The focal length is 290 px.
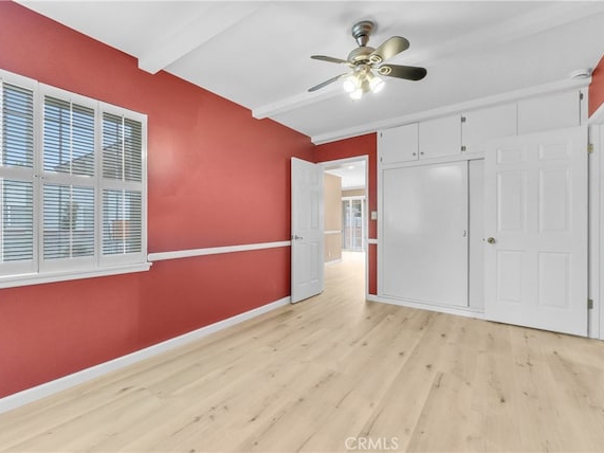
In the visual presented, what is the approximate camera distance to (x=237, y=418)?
1674mm

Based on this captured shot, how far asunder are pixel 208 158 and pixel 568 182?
365cm

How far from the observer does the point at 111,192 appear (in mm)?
2170

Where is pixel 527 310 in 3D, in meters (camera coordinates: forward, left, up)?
(3.13, -2.40, -0.90)

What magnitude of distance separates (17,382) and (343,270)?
574 cm

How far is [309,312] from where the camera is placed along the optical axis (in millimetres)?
3661

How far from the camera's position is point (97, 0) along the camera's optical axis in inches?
68.6

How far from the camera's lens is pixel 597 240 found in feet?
9.31

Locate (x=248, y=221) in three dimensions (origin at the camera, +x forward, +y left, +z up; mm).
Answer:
(3476, 664, 57)

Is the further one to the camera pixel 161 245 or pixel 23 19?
pixel 161 245

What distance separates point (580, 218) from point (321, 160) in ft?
10.4

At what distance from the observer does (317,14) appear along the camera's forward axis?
6.25ft

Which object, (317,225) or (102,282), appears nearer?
(102,282)

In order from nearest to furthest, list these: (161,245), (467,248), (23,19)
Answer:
(23,19), (161,245), (467,248)

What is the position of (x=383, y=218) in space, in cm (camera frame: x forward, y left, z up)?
(412, -116, 11)

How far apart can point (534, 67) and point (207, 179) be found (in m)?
3.20

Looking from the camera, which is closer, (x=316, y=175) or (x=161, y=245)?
(x=161, y=245)

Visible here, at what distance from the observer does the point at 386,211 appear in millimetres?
4104

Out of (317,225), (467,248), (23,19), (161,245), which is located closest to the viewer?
(23,19)

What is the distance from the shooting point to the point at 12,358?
67.8 inches

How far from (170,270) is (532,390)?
2934 mm

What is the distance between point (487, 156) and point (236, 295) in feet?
10.7

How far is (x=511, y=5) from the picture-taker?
187cm
